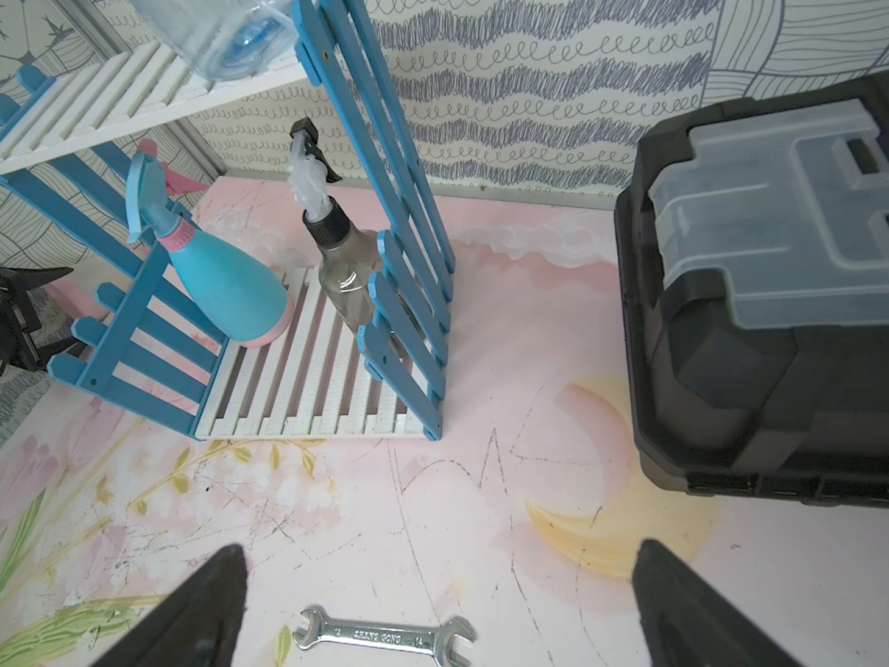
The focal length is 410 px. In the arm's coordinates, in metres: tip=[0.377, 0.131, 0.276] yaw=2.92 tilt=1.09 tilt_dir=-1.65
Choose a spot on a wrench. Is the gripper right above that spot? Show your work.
Wrench: pixel (430, 642)
Spot straight below the gripper: (532, 618)
Gap right in the picture ≈ -0.077 m
Gap up in the picture ≈ -0.013 m
Picture right, in the arm's axes = (cos(yaw), sin(yaw)) = (cos(2.92), sin(2.92)) = (-0.976, 0.220)
Picture up, in the arm's axes = (-sin(yaw), cos(yaw)) = (-0.220, -0.976)
Move = gap right × picture right + gap up × picture up = -0.077 × (-0.976, 0.220) + (-0.013) × (-0.220, -0.976) = (0.078, -0.004) m
Goal = tip + move = (0.377, 0.131) + (0.078, -0.004) = (0.455, 0.127) m
Length of the move = √(0.078² + (-0.004)²) = 0.078 m
Lined up (within 0.02 m)? 0.078 ≥ 0.02, so no
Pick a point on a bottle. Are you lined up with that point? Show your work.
Bottle: pixel (235, 289)
Spot straight below the gripper: (532, 618)
Gap right in the picture ≈ -0.264 m
Gap up in the picture ≈ 0.268 m
Picture right, in the arm's axes = (cos(yaw), sin(yaw)) = (cos(2.92), sin(2.92)) = (-0.976, 0.220)
Picture up, in the arm's axes = (-sin(yaw), cos(yaw)) = (-0.220, -0.976)
Move = gap right × picture right + gap up × picture up = -0.264 × (-0.976, 0.220) + 0.268 × (-0.220, -0.976) = (0.199, -0.320) m
Goal = tip + move = (0.377, 0.131) + (0.199, -0.320) = (0.576, -0.189) m
Length of the move = √(0.199² + (-0.320)²) = 0.377 m
Lined up (within 0.02 m)? 0.377 ≥ 0.02, so no
